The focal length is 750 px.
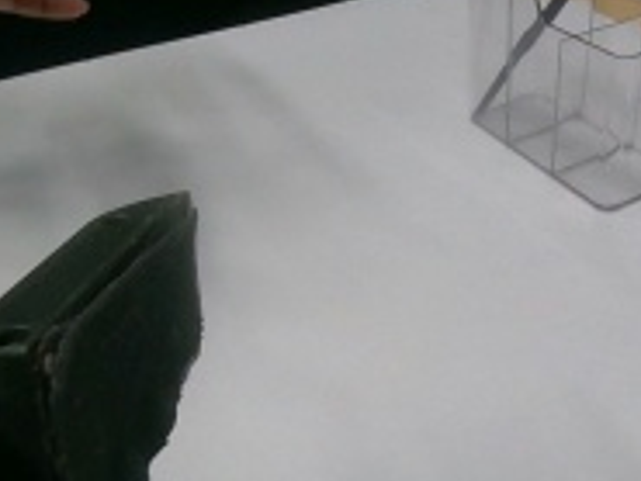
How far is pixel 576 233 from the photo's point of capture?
358 mm

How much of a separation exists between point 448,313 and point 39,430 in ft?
0.877

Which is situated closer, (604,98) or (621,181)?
(604,98)

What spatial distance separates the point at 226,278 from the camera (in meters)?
0.365

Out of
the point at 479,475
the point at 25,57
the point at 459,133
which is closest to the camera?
the point at 479,475

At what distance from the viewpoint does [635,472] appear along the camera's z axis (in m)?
0.251

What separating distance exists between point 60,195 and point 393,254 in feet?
0.654

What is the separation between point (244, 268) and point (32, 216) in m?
0.135

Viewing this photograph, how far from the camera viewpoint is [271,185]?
42.4cm

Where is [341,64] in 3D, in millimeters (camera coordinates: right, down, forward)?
(16, -128, 543)

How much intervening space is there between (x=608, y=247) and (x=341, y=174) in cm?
15.3

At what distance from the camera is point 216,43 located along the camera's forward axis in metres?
0.597

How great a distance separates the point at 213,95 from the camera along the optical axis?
0.525 m

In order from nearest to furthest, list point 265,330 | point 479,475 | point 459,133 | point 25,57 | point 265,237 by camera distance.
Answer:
point 479,475 → point 265,330 → point 265,237 → point 459,133 → point 25,57

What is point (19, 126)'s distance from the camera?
1.693 ft

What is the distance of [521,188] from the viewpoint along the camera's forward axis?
394mm

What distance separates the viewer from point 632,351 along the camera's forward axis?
0.294m

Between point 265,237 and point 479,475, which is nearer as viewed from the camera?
point 479,475

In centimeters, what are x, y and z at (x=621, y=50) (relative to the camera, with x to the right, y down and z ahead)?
(15.2, -9.6, 35.9)

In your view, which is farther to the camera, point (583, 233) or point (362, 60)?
point (362, 60)

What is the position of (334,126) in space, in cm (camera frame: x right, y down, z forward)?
(1.0, -7.2, 47.2)

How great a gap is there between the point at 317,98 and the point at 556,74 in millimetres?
185

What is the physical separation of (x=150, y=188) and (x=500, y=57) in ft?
0.685
